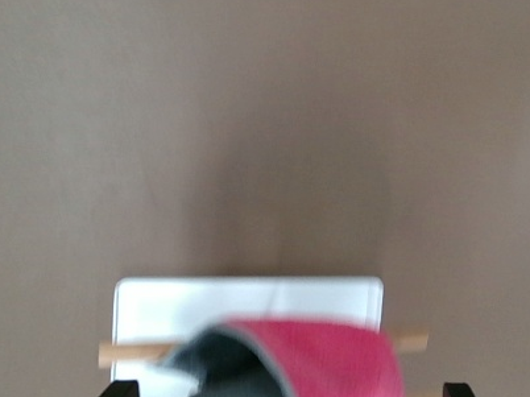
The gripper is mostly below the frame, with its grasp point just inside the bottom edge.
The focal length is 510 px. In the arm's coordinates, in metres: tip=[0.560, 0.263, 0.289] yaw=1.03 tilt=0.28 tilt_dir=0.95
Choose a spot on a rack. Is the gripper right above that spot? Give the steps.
Rack: at (249, 301)
Going straight down, the gripper lands at: (221, 236)
Offset right in the image: about 0.021 m
Offset up in the image: about -0.058 m
Image right, in the arm's axes = (cos(yaw), sin(yaw)) = (cos(1.03), sin(1.03)) = (0.515, 0.857)
Image up, in the arm's axes = (-sin(yaw), cos(yaw)) = (-0.857, 0.515)
Move = offset right * image right + offset up * image up = 0.021 * (0.515, 0.857) + (-0.058) * (-0.857, 0.515) = (0.061, -0.012) m
Goal = tip + move = (0.560, 0.263) + (0.061, -0.012) = (0.621, 0.251) m
Distance to move = sqrt(0.061^2 + (-0.012)^2) = 0.062 m
Lined up (within 0.02 m)? 0.062 >= 0.02, so no
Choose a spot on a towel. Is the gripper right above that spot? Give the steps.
Towel: at (335, 384)
Going straight down, the gripper lands at: (221, 236)
Offset right in the image: about 0.044 m
Offset up in the image: about -0.053 m
Image right, in the arm's axes = (cos(yaw), sin(yaw)) = (cos(1.03), sin(1.03)) = (0.515, 0.857)
Image up, in the arm's axes = (-sin(yaw), cos(yaw)) = (-0.857, 0.515)
Move = offset right * image right + offset up * image up = 0.044 * (0.515, 0.857) + (-0.053) * (-0.857, 0.515) = (0.068, 0.010) m
Goal = tip + move = (0.560, 0.263) + (0.068, 0.010) = (0.628, 0.273) m
Distance to move = sqrt(0.068^2 + 0.010^2) = 0.069 m
Lined up (within 0.02 m)? 0.069 >= 0.02, so no
